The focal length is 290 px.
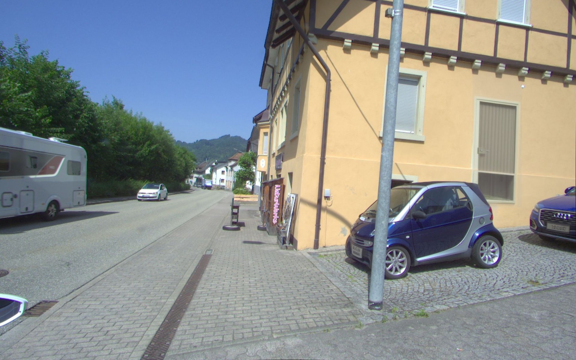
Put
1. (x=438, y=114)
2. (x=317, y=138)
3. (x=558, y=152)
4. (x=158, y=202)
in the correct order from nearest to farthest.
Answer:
(x=317, y=138)
(x=438, y=114)
(x=558, y=152)
(x=158, y=202)

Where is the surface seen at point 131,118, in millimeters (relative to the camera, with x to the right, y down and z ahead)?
(-19453, -8030, 36560)

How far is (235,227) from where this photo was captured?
10639mm

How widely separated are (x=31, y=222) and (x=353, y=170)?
10.3 m

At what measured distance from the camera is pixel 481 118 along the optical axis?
321 inches

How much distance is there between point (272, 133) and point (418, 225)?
41.8 ft

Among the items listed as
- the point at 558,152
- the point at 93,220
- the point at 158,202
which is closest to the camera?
the point at 558,152

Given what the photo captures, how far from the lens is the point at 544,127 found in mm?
8547

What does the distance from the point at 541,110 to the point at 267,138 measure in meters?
13.8

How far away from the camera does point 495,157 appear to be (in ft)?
26.8

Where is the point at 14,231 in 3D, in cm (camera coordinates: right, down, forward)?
(-728, 118, 782)

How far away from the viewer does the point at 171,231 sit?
10.3 meters

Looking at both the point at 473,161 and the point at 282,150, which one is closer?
the point at 473,161

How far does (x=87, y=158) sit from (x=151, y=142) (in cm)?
2820

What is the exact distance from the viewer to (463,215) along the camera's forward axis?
5.15 m

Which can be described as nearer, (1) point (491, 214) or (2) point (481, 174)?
(1) point (491, 214)

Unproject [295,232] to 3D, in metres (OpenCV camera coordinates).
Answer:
(0.19, 1.17, 7.73)

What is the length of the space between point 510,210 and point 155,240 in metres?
10.2

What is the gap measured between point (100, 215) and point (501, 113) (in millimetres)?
14860

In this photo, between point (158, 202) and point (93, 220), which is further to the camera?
point (158, 202)

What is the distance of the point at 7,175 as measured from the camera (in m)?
8.30

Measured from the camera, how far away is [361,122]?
7656 millimetres

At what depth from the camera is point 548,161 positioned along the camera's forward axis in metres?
8.61
